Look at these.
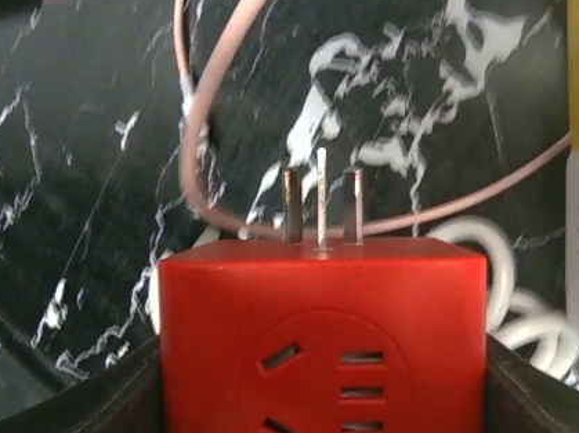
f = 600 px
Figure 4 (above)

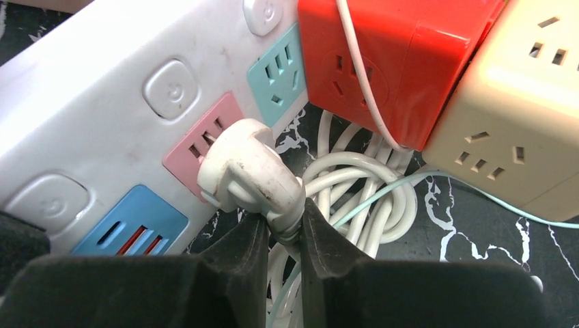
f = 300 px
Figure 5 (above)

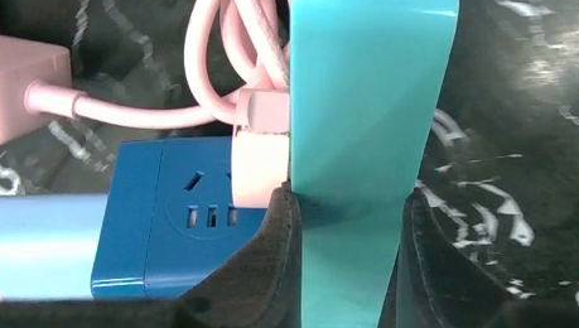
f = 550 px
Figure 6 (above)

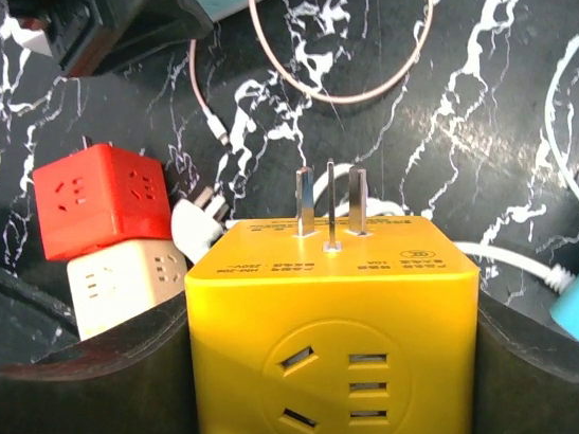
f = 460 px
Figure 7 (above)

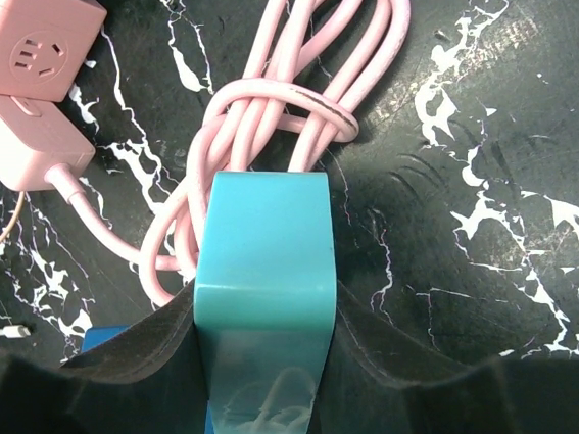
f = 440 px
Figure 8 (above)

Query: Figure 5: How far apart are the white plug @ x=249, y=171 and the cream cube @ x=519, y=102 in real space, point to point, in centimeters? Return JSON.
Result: {"estimate_cm": 9.3}
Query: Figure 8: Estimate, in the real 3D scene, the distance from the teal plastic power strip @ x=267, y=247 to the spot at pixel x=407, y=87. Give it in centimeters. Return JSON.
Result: {"estimate_cm": 12.8}
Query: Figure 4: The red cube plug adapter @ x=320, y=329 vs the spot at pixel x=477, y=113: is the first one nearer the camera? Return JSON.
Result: {"estimate": true}
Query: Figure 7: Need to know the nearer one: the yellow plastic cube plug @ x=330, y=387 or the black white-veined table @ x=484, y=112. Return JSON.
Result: {"estimate": "yellow plastic cube plug"}
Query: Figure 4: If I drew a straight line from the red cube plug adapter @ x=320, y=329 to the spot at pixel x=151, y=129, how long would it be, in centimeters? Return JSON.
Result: {"estimate_cm": 17.6}
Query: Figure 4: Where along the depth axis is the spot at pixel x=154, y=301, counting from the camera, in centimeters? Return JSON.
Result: {"estimate_cm": 27.6}
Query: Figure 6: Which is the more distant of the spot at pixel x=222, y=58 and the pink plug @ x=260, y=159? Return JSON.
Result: {"estimate": "spot at pixel x=222, y=58"}
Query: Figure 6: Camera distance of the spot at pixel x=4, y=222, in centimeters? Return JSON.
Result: {"estimate_cm": 19.5}
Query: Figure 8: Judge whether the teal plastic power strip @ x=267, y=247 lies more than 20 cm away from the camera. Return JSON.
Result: {"estimate": false}
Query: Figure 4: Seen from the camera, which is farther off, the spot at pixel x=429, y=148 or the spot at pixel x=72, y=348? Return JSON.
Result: {"estimate": "spot at pixel x=72, y=348"}
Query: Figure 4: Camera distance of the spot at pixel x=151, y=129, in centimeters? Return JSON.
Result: {"estimate_cm": 25.8}
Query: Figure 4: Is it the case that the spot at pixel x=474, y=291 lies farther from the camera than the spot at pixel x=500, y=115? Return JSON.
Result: {"estimate": false}
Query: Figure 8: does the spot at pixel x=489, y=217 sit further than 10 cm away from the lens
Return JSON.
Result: {"estimate": true}
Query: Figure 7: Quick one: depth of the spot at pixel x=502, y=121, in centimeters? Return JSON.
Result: {"estimate_cm": 26.9}
